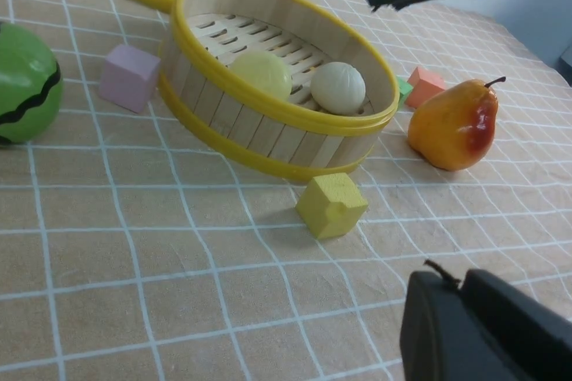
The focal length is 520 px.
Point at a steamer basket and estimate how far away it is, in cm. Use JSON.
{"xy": [235, 16], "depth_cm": 55.4}
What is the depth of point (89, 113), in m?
0.40
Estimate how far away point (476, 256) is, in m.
0.46
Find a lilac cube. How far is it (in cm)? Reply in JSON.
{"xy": [130, 73], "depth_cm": 40.2}
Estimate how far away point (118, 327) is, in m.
0.29
